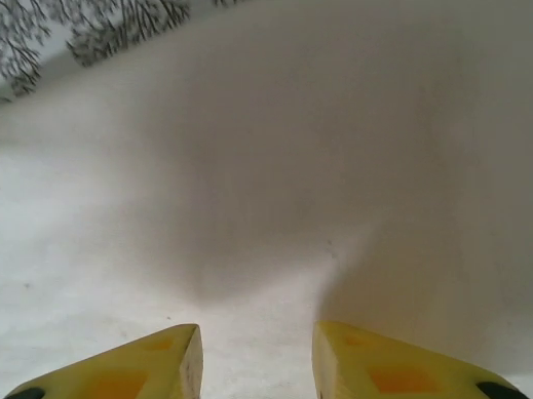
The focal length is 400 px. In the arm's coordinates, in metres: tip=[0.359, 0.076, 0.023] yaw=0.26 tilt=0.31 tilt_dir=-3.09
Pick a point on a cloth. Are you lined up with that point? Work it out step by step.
Cloth: pixel (346, 147)
Going straight down, the gripper lands at: (269, 312)
Offset right in the picture ≈ 0.016 m
Offset up in the picture ≈ 0.045 m
Picture right, in the arm's axes = (cos(yaw), sin(yaw)) = (cos(0.26), sin(0.26)) = (0.966, 0.257)
Picture up, in the arm's axes = (-sin(yaw), cos(yaw)) = (-0.257, 0.966)
Move = offset right × picture right + offset up × picture up = 0.016 × (0.966, 0.257) + 0.045 × (-0.257, 0.966) = (0.004, 0.048) m
New position = tip + move = (0.359, 0.076) + (0.004, 0.048) = (0.363, 0.124) m
Length of the move = √(0.004² + 0.048²) = 0.048 m
Lined up (within 0.02 m)? 0.048 ≥ 0.02, so no
